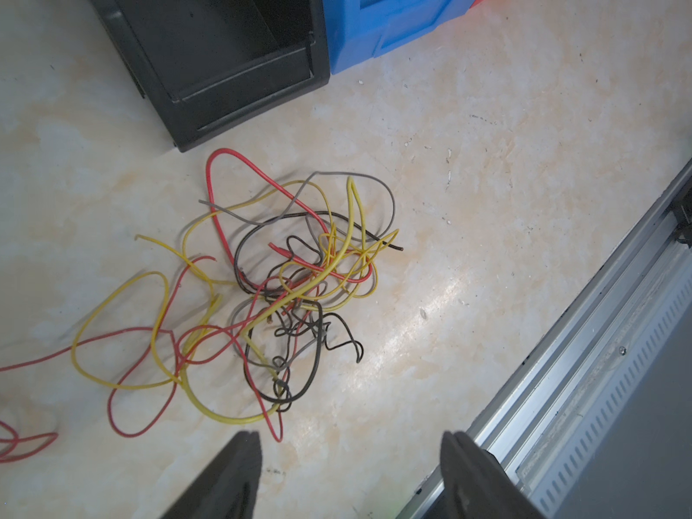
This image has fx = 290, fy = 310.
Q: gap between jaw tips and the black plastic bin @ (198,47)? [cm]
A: 25.7 cm
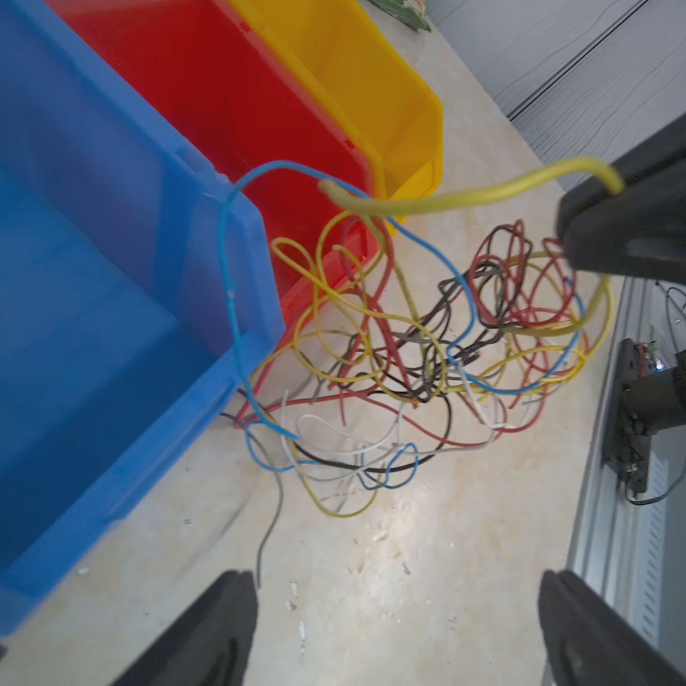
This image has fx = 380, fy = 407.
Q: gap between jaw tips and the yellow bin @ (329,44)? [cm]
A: 36.3 cm
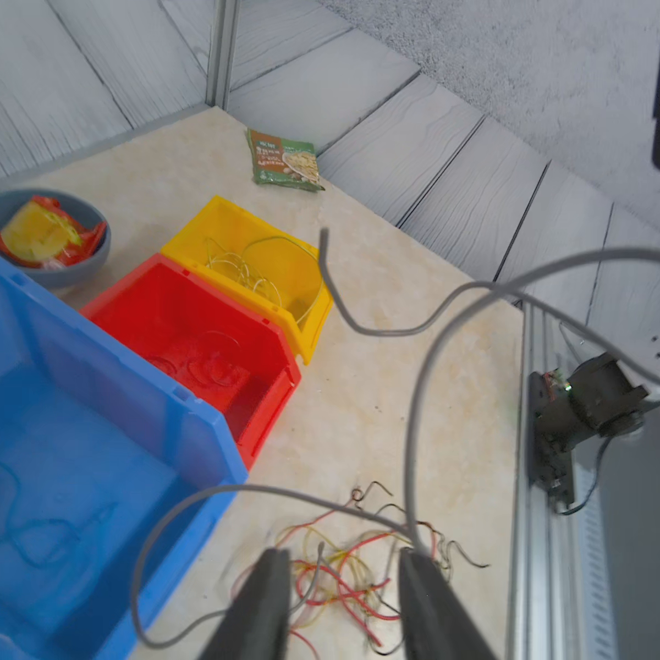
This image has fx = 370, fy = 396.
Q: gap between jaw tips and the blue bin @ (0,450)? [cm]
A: 32.1 cm
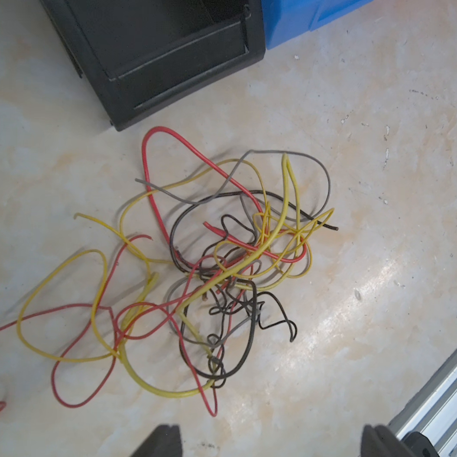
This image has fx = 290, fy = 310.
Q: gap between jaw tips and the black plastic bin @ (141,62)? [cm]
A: 19.6 cm
